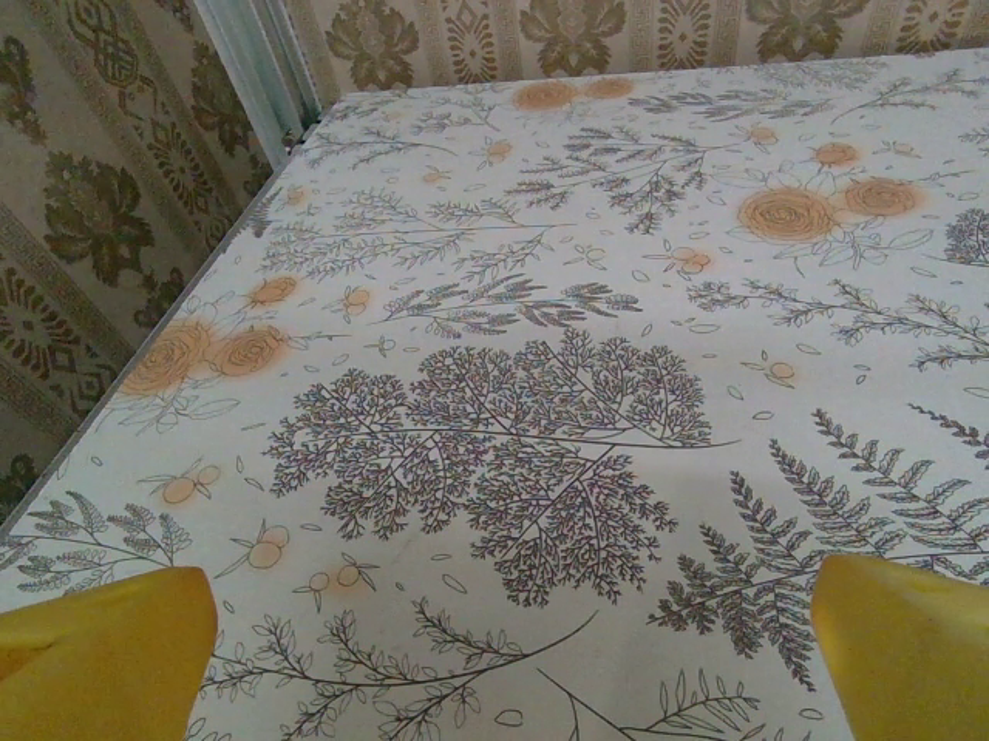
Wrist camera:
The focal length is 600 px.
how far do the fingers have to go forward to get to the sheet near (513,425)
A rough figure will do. Projected onto the approach axis, the distance from the fingertips to the sheet near (513,425) comes to 11 cm.
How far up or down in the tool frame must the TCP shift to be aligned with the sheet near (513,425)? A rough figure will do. For the arm to point straight at the sheet near (513,425), its up/down shift in the gripper's frame is 4 cm down.
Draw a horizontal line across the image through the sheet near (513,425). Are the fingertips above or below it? In the image, the fingertips are below the sheet near (513,425).
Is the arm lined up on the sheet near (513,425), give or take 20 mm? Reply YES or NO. NO
